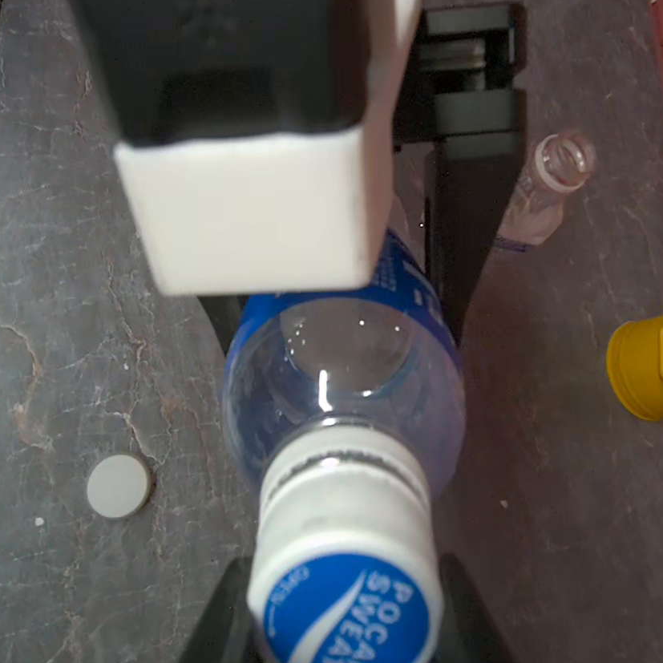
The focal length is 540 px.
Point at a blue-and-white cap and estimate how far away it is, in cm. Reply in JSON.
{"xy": [344, 595], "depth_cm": 7.3}
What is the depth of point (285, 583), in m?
0.074
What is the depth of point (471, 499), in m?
0.444
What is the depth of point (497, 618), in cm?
42.6
